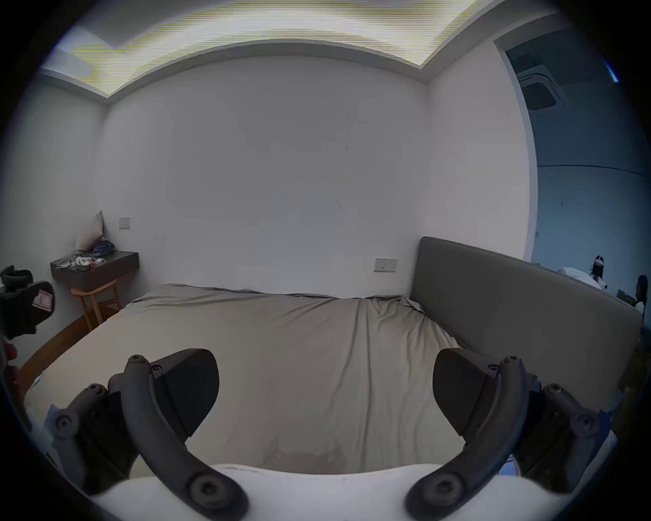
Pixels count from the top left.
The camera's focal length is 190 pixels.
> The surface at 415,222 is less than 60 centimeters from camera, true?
No
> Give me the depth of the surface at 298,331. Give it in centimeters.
90.7 centimeters
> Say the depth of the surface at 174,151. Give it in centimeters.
97.6 centimeters
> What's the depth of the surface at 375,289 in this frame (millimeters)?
1400 millimeters
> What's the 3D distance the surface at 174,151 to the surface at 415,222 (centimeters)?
187.8 centimeters
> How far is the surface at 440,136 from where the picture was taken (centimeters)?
104.6 centimeters
